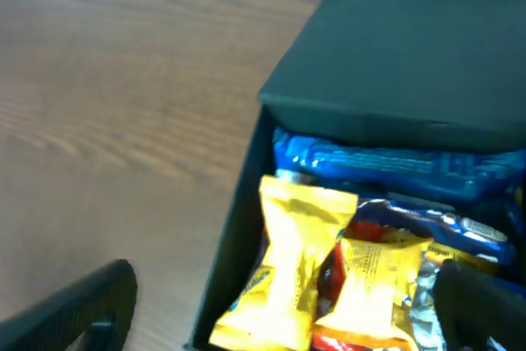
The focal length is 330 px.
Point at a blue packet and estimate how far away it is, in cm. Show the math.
Location: (458, 178)
Endpoints: (275, 157), (522, 180)
Span in pixels = √((522 − 275)² + (180 − 157)²) = 248 px
Actual span ≈ 17.3 cm
Depth = focal length × actual span ÷ span in pixels = 330 × 17.3 ÷ 248 = 23.0 cm
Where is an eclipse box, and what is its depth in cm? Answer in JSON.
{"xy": [417, 69], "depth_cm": 25.1}
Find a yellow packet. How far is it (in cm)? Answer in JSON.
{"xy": [267, 320], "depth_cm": 20.4}
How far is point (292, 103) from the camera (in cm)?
24.6
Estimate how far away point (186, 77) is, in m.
0.387
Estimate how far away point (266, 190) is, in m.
0.222
